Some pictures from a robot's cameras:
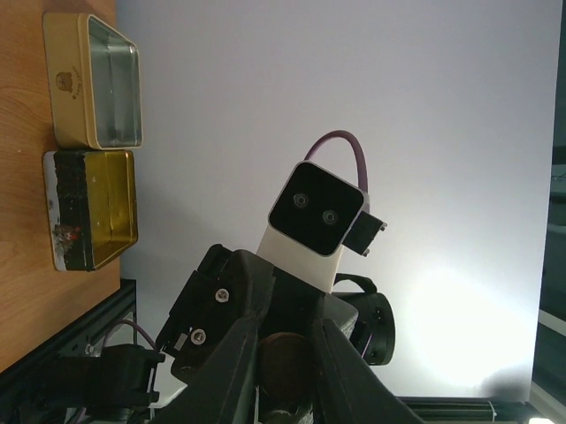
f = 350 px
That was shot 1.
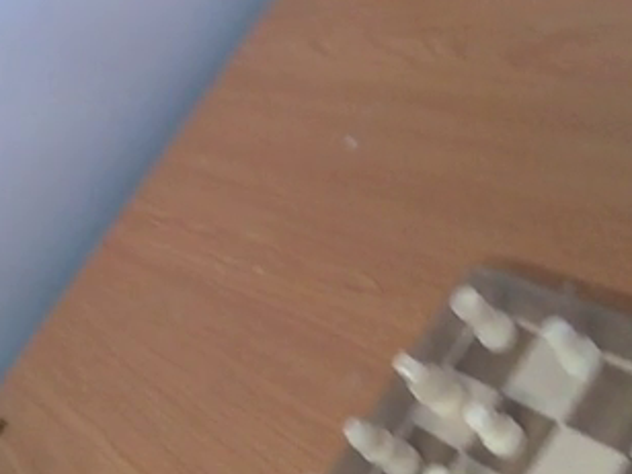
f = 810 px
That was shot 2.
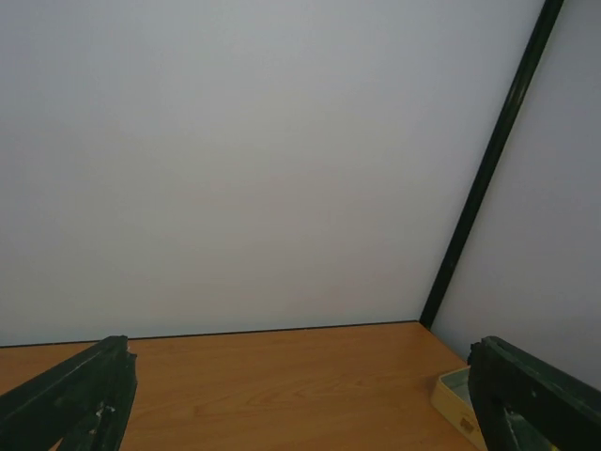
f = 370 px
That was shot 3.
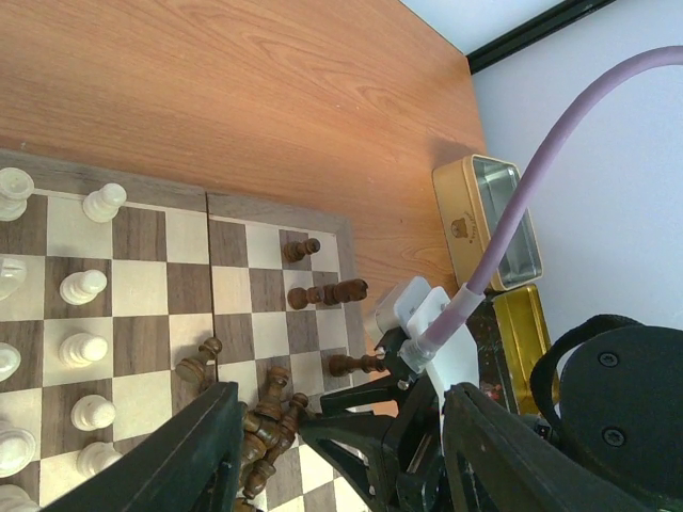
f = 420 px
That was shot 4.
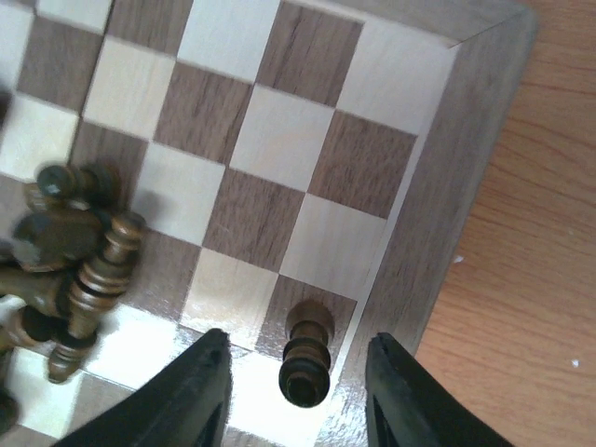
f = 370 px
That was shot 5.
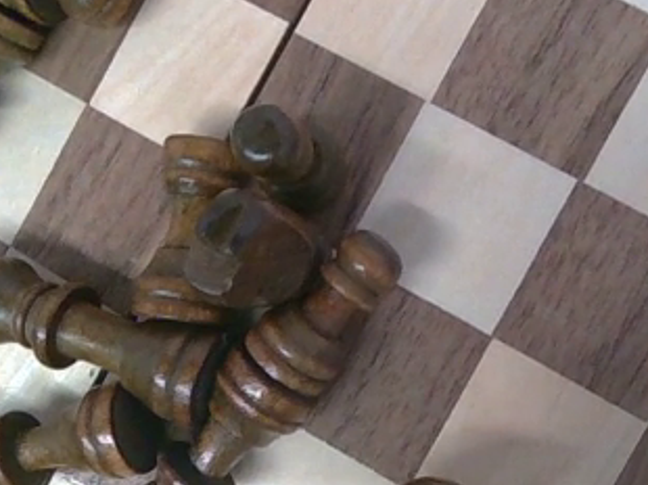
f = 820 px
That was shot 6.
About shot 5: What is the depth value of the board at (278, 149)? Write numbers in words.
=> thirteen centimetres
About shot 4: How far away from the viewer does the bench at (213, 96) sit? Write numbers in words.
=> thirty-two centimetres
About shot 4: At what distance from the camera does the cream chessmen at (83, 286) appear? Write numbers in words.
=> nineteen centimetres
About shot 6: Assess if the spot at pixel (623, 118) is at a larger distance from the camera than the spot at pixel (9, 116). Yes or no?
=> no
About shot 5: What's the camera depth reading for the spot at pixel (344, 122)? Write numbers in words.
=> thirteen centimetres
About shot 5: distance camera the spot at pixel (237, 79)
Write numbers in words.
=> thirteen centimetres
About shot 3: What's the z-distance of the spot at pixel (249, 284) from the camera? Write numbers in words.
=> eighty-three centimetres
